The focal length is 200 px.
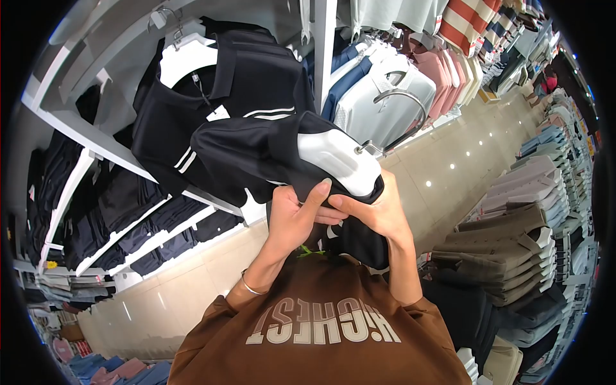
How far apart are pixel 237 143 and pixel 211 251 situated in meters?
1.376

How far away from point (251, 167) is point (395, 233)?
0.213m

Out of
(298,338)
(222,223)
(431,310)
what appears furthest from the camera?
(222,223)

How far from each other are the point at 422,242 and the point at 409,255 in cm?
133.6

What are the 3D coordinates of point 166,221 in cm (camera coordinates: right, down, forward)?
(-75.7, 13.5, 87.2)

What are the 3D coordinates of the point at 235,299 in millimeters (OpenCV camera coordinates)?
(-123, 180, 298)

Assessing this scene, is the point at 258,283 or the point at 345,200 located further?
the point at 258,283

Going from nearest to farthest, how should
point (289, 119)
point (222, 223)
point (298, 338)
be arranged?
point (298, 338) → point (289, 119) → point (222, 223)

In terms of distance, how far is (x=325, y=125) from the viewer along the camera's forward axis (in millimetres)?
239

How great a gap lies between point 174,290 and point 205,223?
84.6 centimetres

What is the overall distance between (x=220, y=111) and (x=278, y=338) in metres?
0.442

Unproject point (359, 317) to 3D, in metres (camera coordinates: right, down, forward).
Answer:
(0.070, 0.156, 0.213)

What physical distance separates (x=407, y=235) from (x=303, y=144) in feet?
0.611

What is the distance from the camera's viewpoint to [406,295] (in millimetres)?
283

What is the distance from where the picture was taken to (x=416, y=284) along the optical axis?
281 millimetres

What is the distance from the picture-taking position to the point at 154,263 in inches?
48.17

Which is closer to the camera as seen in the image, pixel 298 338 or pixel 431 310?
pixel 298 338

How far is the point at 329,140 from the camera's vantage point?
0.688ft

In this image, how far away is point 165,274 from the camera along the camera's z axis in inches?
53.90

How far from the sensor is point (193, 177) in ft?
1.692

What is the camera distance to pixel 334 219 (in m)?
0.256

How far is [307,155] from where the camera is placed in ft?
0.811
